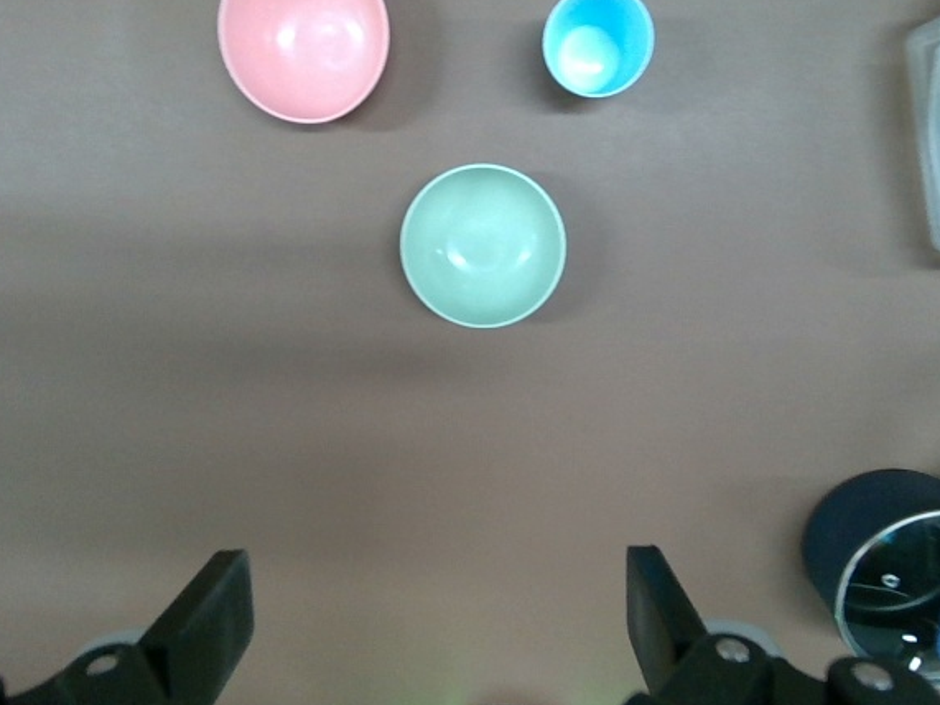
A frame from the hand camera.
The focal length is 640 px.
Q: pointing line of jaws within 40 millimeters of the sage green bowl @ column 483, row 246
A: No.
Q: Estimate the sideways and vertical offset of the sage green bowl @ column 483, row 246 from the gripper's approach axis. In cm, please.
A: 1.5 centimeters to the right, then 8.1 centimeters up.
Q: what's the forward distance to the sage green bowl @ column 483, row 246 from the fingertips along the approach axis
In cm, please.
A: 41.6 centimeters.
